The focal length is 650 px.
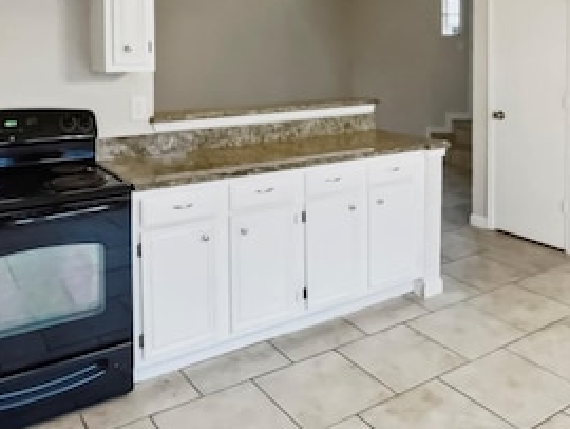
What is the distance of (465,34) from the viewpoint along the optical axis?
7686 millimetres

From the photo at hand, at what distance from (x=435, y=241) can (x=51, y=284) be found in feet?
7.07

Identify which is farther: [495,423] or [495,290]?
[495,290]

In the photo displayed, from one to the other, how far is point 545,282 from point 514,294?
0.34 metres

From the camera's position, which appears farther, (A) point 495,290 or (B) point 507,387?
(A) point 495,290

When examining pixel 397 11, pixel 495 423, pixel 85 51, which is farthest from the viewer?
pixel 397 11

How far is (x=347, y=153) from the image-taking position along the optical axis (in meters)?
3.28

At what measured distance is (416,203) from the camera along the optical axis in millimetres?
3636

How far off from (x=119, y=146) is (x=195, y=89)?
16.8 ft

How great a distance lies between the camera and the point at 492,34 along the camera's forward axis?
4803mm

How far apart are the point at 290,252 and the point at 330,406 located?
30.2 inches

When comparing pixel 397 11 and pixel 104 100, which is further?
pixel 397 11

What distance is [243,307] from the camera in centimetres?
309

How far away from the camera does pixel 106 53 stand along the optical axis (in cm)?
289

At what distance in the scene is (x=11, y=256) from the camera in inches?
94.4

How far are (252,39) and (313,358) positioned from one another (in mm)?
6112

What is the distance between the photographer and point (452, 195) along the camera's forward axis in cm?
645

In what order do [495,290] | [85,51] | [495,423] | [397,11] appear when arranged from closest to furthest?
[495,423] → [85,51] → [495,290] → [397,11]

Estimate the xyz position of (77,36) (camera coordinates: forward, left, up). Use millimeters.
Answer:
(3060, 990, 850)

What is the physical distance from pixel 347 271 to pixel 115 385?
1.28 meters

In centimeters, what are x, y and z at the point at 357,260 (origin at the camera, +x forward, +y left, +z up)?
(345, -38, -23)

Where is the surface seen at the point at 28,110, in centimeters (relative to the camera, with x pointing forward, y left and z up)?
(290, 115, 47)

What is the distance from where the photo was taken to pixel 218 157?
10.6ft
